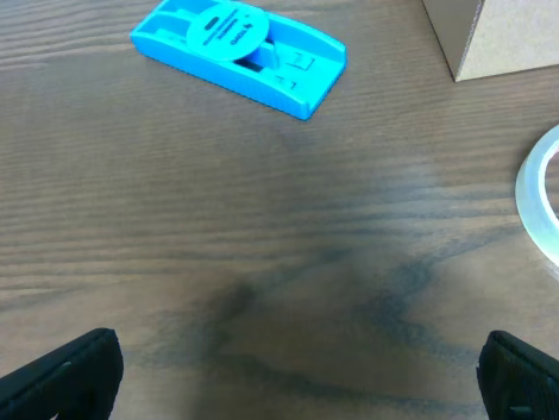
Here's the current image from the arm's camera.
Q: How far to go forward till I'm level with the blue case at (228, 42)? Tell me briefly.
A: The blue case: 0.188 metres.
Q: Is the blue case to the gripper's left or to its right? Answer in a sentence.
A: For the blue case, it's left.
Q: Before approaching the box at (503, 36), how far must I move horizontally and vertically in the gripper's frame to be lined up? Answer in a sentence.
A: Shift 0.115 metres to the right and 0.067 metres up.
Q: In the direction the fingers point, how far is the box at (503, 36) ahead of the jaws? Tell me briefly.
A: About 0.164 metres, forward only.
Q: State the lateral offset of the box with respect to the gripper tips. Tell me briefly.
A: Just about 0.115 metres to the right.
